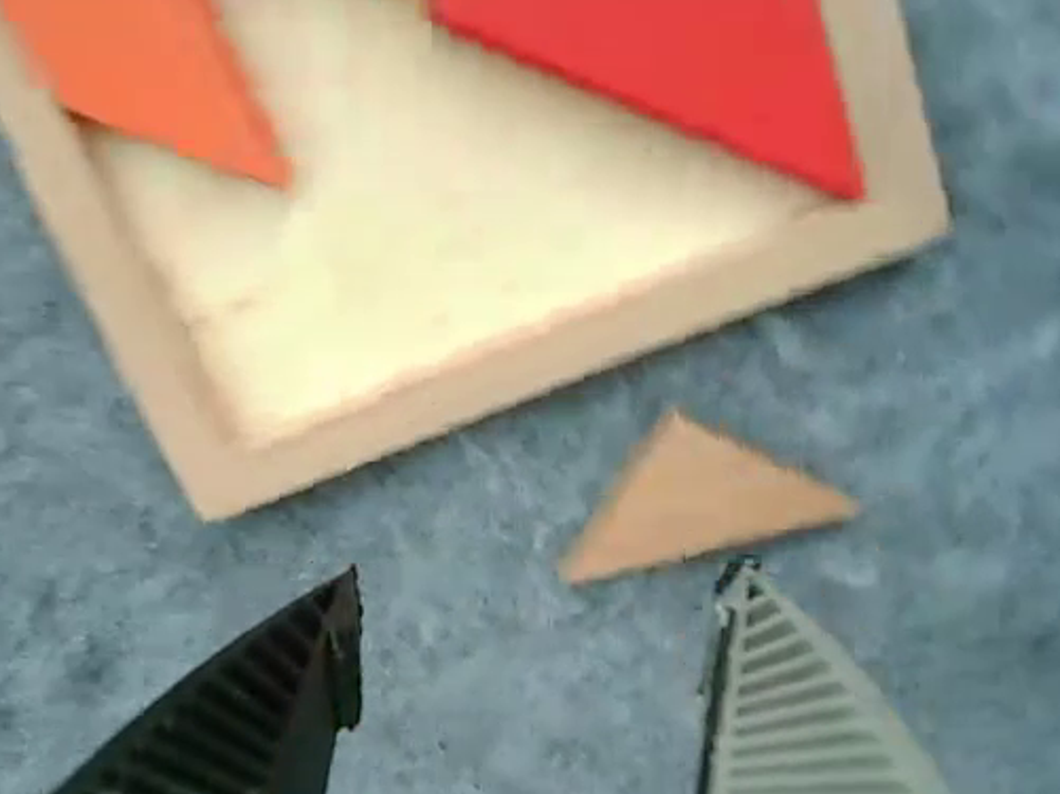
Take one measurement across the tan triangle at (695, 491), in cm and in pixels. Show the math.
Real size: about 2.4 cm
Endpoints: (677, 410), (710, 551)
Size in the image = sqrt((710 - 677)^2 + (551 - 410)^2) = 145 px
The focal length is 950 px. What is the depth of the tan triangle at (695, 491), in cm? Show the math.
Distance from the camera = focal length * real size / size in the image = 950 * 2.4 / 145 = 15.7 cm
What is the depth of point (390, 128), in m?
0.14
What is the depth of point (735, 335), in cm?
15.2
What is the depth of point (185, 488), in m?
0.16
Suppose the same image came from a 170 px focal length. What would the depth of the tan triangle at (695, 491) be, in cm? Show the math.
Distance from the camera = focal length * real size / size in the image = 170 * 2.4 / 145 = 2.8 cm
